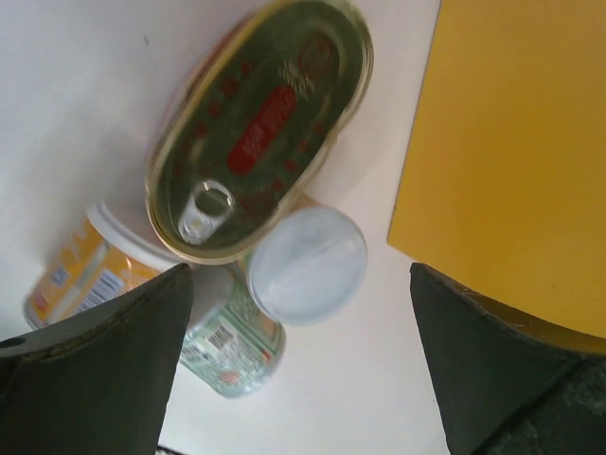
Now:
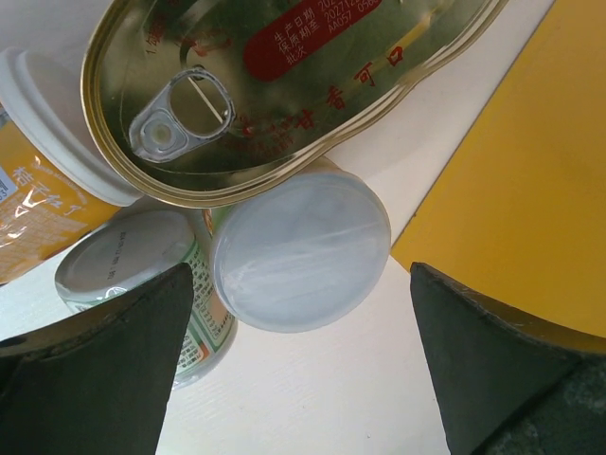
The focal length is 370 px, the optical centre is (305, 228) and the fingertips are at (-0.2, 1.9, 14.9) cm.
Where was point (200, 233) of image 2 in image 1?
[238, 275]
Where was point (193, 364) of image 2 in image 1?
[263, 367]
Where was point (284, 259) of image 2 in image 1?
[295, 273]
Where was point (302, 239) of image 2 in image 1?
[302, 257]
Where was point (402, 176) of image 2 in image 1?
[373, 183]
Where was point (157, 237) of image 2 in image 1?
[210, 287]
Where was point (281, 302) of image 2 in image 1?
[304, 302]
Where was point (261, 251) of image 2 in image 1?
[278, 273]
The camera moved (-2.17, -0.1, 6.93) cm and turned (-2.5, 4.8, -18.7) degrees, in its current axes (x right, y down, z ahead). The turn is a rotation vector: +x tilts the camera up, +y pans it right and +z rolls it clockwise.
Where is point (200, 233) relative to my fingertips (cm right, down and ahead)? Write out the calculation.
Match in image 1: (238, 275)
Lens distortion: small
With the camera's turn undone = (238, 275) rotated by (2.5, -4.8, 18.7) degrees = (197, 230)
Shift in x = 197 − 200 = -3 px, too small to triangulate
Depth by eye ≈ 19.5 cm
Right of the camera = (x − centre x) × depth / focal length = (200 − 305) × 19.5 / 370 = -5.5 cm
Down from the camera = (y − centre y) × depth / focal length = (233 − 228) × 19.5 / 370 = 0.3 cm
Offset = (right, down, depth) − fingertips = (-5.5, 0.3, 19.5) − (-0.2, 1.9, 14.9) = (-5.3, -1.6, 4.6) cm
Between the fingers? no
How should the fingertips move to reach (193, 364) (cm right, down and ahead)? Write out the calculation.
Match in image 1: (263, 367)
Lens distortion: small
With the camera's turn undone = (263, 367) rotated by (2.5, -4.8, 18.7) degrees = (192, 326)
Shift in y = 326 − 364 = -38 px
Pixels from centre = 326 − 228 = 98 px
Depth = (focal length × move down − pixels from centre × move ahead) / shift = (370 × (-0.1) − 98 × 6.93) / (-38) = (-37 − 679.14) / (-38) = -716.14 / (-38) = 18.8 cm
Right of the camera = (x − centre x) × depth / focal length = (193 − 305) × 18.8 / 370 = -5.7 cm
Down from the camera = (y − centre y) × depth / focal length = (364 − 228) × 18.8 / 370 = 6.9 cm
Offset = (right, down, depth) − fingertips = (-5.7, 6.9, 18.8) − (-0.2, 1.9, 14.9) = (-5.5, 5.0, 3.9) cm
Between the fingers? no
